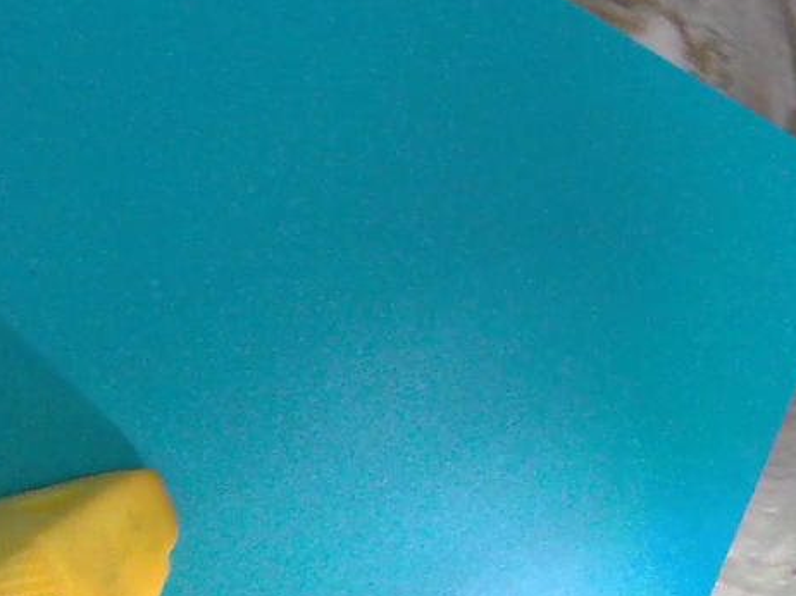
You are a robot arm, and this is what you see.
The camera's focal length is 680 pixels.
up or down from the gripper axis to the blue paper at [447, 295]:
up
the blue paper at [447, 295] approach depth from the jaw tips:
0.9 inches
